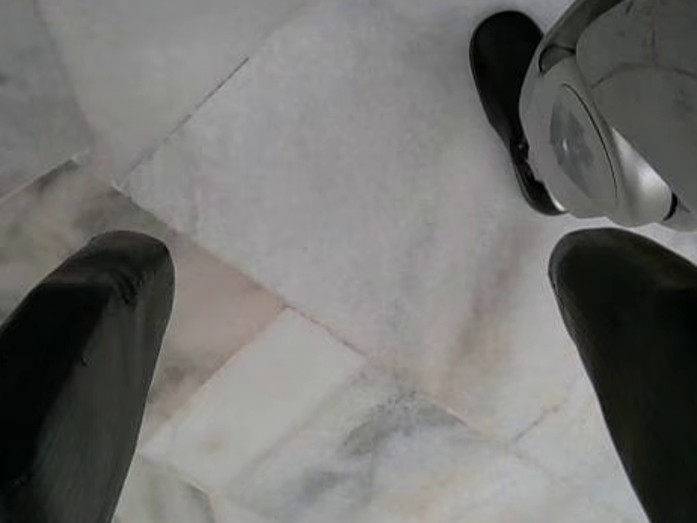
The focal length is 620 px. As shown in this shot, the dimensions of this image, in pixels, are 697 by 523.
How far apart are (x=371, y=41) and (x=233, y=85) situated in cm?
14.2

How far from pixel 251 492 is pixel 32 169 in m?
0.464

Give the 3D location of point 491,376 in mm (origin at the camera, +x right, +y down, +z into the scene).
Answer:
(153, 123, 675)

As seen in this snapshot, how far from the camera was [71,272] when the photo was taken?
0.264ft

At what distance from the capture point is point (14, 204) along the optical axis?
26.44 inches

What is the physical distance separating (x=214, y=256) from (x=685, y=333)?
2.028 ft

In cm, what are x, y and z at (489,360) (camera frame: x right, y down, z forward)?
(15.0, 10.6, 66.8)

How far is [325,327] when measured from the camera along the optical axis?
678 millimetres

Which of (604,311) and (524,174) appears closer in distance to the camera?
(604,311)

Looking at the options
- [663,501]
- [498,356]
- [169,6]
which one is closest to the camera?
[663,501]

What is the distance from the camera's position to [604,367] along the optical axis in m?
0.090

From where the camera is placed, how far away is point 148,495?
32.01 inches

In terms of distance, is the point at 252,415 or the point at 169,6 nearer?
the point at 169,6

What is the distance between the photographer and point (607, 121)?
225 millimetres

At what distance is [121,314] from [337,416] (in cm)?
66.4

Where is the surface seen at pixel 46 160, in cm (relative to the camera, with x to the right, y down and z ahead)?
(-32.5, -10.8, 64.4)

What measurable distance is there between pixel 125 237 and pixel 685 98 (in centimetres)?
14.2

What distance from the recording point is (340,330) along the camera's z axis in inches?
26.66

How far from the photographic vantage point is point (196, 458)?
0.773 m

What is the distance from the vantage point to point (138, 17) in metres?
0.576

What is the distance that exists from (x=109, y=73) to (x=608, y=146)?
1.686 ft

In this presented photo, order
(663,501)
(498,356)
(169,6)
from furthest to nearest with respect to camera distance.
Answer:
1. (498,356)
2. (169,6)
3. (663,501)

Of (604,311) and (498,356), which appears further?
(498,356)
